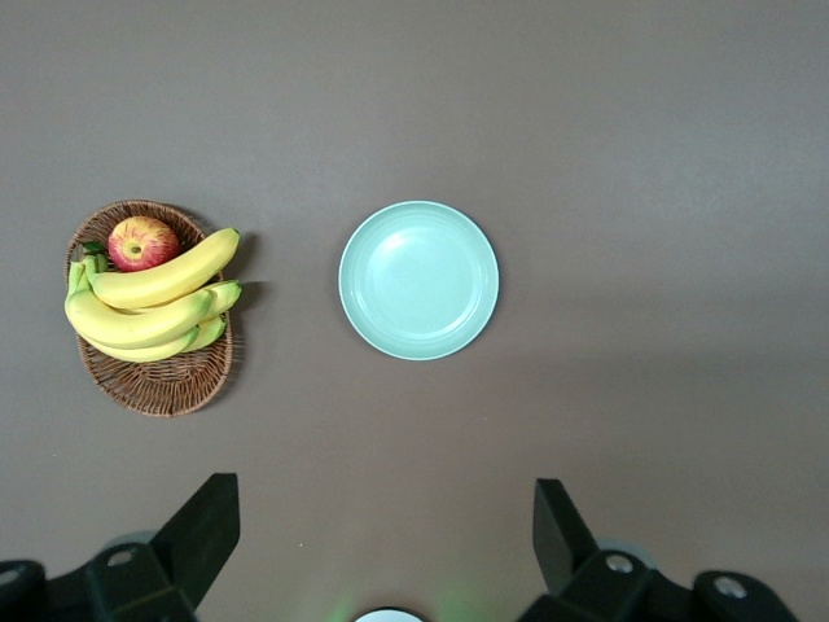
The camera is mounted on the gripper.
Input: Because of the brown wicker basket seen at (171,388), which side of the frame is the safe lane, left or right?
a. left b. right
Output: b.
Input: Scanning the photo from its left edge to its right, does the centre come after or before the brown wicker basket seen at (171,388)?
a. before b. after
Output: b.
